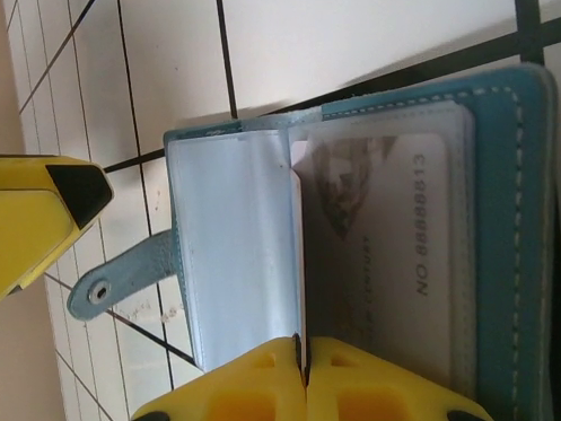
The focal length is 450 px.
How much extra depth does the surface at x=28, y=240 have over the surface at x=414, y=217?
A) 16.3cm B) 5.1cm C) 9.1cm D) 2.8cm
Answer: B
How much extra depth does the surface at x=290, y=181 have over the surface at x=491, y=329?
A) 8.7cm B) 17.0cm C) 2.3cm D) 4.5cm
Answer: D
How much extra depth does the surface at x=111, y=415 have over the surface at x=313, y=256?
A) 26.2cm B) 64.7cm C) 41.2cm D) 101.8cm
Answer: A
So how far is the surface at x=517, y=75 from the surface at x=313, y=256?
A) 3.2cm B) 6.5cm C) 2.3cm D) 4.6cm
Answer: B
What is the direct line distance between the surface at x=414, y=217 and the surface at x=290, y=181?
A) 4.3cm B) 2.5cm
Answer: A
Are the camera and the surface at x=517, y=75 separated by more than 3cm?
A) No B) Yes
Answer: B
